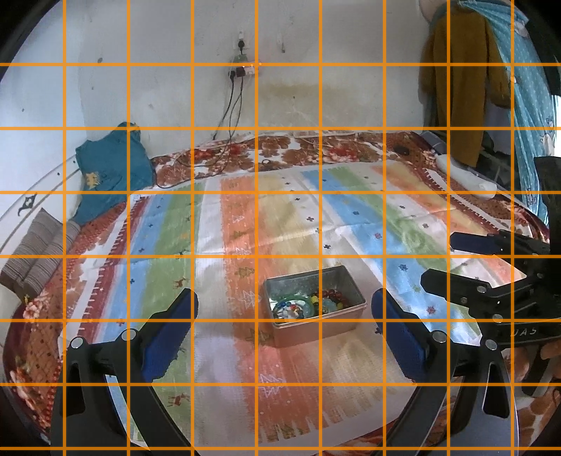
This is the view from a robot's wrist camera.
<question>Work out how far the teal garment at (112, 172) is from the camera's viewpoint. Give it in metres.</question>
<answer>0.723 m</answer>
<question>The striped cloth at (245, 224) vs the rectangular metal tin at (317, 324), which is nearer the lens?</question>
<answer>The rectangular metal tin</answer>
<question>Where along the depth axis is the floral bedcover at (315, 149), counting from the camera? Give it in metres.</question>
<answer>1.003 m</answer>
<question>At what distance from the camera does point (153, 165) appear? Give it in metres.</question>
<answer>0.905 m</answer>
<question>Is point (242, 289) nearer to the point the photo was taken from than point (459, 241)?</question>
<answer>No</answer>
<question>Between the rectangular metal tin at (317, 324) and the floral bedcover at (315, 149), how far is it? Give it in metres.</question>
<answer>0.902 m</answer>
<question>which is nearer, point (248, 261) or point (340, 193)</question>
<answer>Point (248, 261)</answer>
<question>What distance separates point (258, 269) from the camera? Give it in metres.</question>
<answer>0.445 m</answer>
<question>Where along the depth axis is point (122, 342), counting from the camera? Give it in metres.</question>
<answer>0.059 m</answer>
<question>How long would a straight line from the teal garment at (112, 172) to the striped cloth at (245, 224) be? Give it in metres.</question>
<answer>0.738 m</answer>
